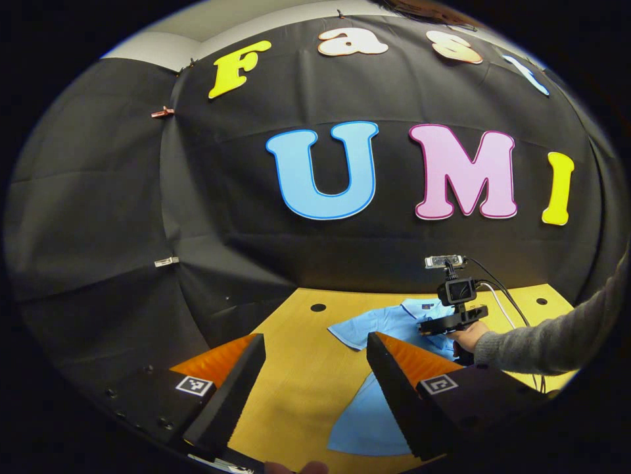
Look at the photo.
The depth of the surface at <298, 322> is 618 mm.
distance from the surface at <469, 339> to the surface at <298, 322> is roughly 498 mm
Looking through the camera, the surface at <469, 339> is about 273 mm away.
